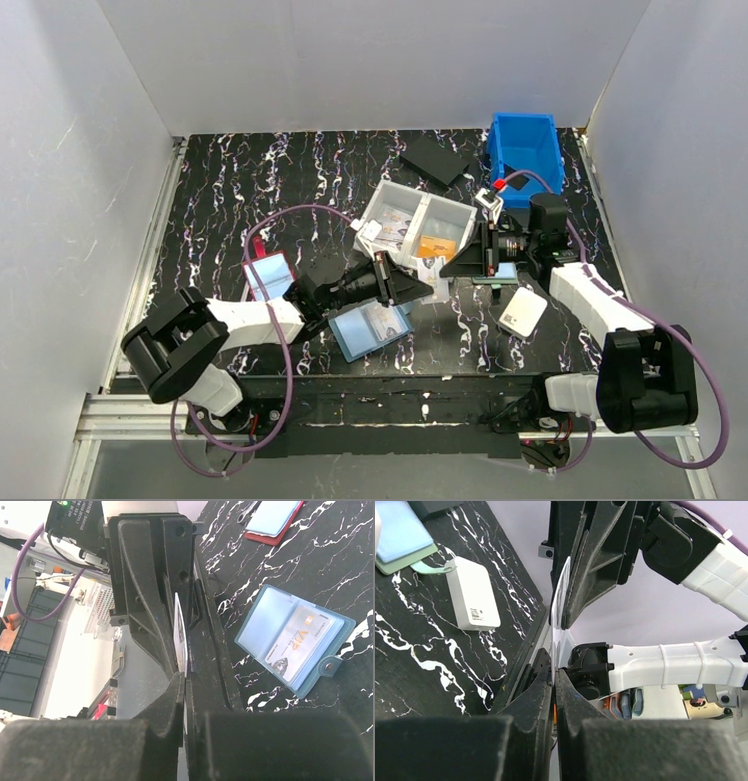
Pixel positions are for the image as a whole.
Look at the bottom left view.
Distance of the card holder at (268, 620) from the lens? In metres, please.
around 0.36 metres
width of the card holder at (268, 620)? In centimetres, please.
around 10 centimetres
